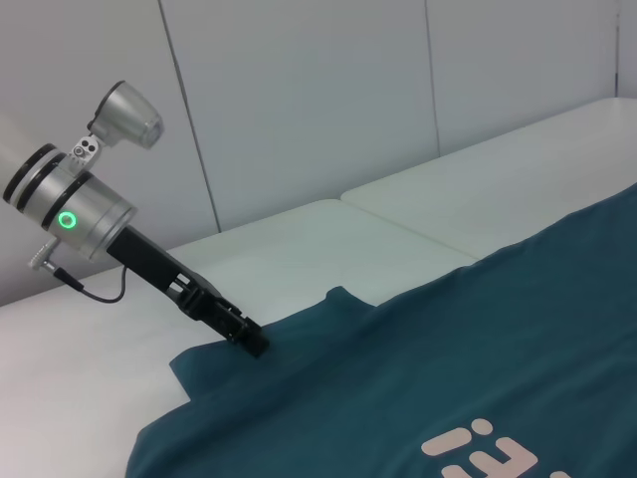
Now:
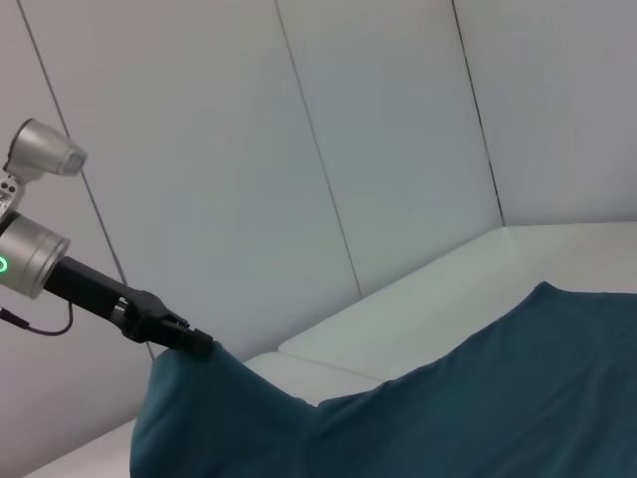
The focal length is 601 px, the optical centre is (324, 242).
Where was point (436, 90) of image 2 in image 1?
out of view
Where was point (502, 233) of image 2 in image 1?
[611, 104]
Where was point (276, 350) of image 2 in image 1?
[338, 197]
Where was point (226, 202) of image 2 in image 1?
[306, 21]
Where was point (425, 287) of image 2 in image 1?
[514, 154]
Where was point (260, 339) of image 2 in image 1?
[322, 183]
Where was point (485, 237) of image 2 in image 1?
[591, 107]
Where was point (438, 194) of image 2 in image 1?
[549, 48]
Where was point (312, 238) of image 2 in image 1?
[395, 79]
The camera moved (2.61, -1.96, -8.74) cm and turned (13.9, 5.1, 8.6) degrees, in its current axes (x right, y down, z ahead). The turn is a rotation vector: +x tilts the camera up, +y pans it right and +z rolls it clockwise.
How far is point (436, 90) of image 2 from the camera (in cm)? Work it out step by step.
Match in image 1: out of view, so can't triangulate
Depth by eye: about 120.3 cm
